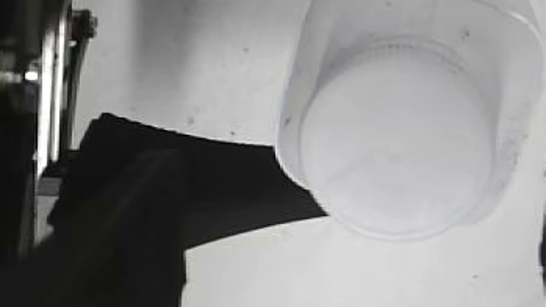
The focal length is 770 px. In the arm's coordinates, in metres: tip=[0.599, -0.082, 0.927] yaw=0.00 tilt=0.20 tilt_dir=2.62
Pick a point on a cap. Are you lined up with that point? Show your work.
Cap: at (391, 141)
Where the gripper would land: (383, 146)
Gap right in the picture ≈ 0.001 m
Gap up in the picture ≈ 0.001 m
Picture right, in the arm's axes = (cos(yaw), sin(yaw)) = (cos(0.00), sin(0.00)) = (1.000, 0.000)
Picture up, in the arm's axes = (-sin(yaw), cos(yaw)) = (0.000, 1.000)
Move = gap right × picture right + gap up × picture up = 0.001 × (1.000, 0.000) + 0.001 × (0.000, 1.000) = (0.001, 0.001) m
New position = tip + move = (0.599, -0.082) + (0.001, 0.001) = (0.600, -0.081) m
Distance to move = √(0.001² + 0.001²) = 0.001 m
Lined up (within 0.02 m)? 0.001 < 0.02, so yes
